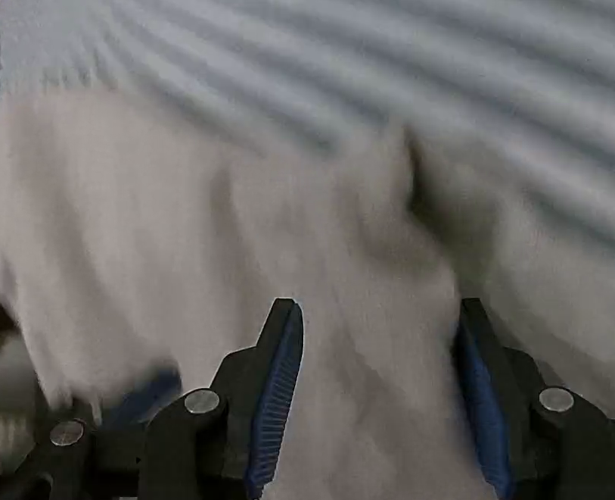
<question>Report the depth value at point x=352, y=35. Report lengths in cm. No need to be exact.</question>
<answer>12 cm</answer>
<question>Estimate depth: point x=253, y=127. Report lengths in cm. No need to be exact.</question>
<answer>14 cm</answer>
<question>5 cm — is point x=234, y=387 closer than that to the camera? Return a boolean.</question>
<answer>False</answer>
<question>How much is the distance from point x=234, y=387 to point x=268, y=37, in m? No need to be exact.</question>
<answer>0.11 m</answer>
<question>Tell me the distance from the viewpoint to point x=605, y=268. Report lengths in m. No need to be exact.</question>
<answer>0.08 m</answer>
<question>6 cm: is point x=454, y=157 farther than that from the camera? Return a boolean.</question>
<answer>True</answer>
